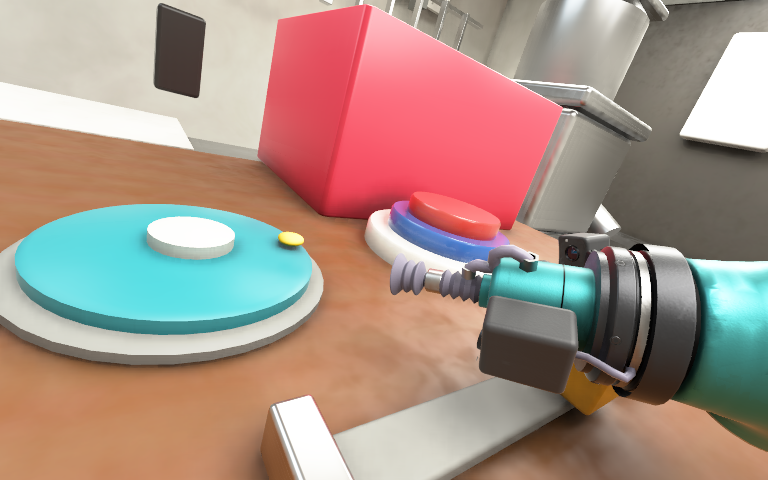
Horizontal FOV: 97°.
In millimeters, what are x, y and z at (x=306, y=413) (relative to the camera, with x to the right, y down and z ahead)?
(-32, 72, 140)

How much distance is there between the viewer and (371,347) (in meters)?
0.236

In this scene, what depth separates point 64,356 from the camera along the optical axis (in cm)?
16.5

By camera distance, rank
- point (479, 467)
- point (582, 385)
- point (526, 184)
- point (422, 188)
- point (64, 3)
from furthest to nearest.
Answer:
1. point (64, 3)
2. point (526, 184)
3. point (422, 188)
4. point (582, 385)
5. point (479, 467)

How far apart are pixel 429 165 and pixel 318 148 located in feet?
0.568

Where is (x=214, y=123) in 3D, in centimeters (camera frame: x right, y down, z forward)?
(-111.8, -76.9, 223.7)

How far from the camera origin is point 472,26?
2.754 metres

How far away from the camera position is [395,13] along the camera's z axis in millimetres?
2570

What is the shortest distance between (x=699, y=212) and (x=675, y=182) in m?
0.216

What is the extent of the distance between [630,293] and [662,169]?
2578 mm

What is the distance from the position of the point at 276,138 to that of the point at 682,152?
96.00 inches

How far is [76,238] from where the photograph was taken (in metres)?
0.217

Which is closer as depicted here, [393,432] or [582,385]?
[393,432]

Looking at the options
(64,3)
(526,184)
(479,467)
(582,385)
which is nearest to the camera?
(479,467)

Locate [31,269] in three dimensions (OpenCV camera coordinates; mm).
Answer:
(-188, 16, 181)

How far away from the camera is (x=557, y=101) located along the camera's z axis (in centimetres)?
102.5

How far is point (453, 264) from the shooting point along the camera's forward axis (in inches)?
14.36

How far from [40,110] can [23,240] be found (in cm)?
62.7

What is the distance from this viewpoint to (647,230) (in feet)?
7.023

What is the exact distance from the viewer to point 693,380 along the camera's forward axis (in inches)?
5.00

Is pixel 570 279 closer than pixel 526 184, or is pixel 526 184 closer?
pixel 570 279

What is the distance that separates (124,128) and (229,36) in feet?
5.915

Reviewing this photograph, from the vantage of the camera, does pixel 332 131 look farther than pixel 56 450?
Yes
